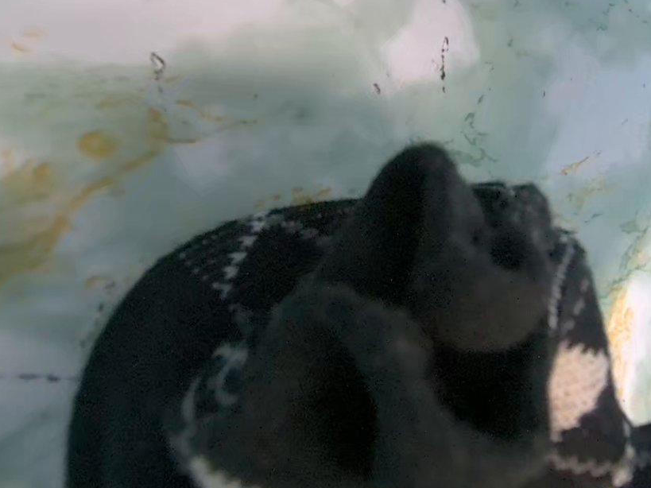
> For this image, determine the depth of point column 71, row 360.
4 inches
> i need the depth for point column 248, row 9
4 inches
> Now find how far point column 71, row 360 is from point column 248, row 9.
3 inches
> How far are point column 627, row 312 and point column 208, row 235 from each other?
6 inches
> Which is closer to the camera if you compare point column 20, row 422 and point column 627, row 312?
point column 20, row 422
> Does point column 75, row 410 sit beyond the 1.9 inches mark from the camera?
yes
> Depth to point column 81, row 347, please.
4 inches
